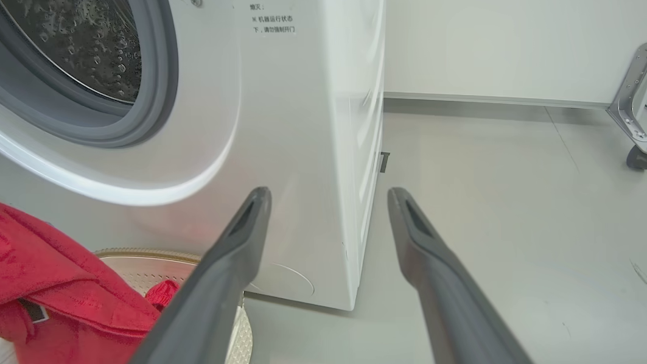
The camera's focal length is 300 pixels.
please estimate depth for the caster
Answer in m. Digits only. 0.618
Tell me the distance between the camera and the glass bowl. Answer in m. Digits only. Not in the image.
